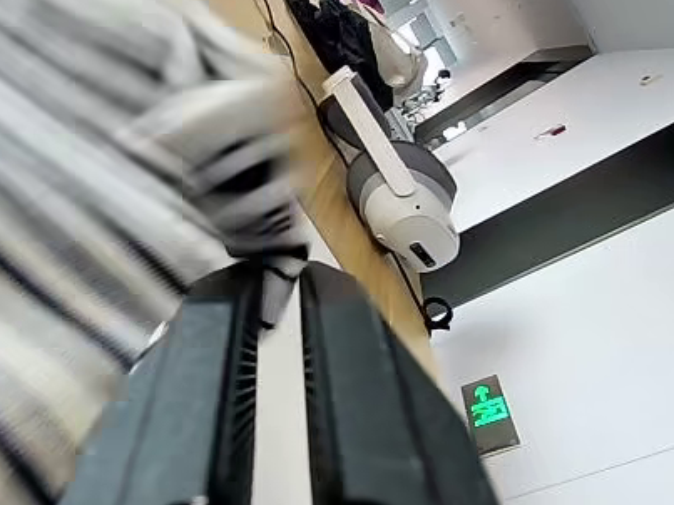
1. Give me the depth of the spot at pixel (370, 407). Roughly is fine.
6 cm.
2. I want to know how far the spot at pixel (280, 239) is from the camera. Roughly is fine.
10 cm.
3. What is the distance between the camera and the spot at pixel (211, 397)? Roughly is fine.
6 cm.
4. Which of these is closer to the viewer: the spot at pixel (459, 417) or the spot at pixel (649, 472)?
The spot at pixel (459, 417).
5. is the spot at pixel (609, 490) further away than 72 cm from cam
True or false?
True.
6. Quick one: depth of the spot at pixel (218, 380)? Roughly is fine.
6 cm.
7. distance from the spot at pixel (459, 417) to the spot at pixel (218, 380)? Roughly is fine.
3 cm.
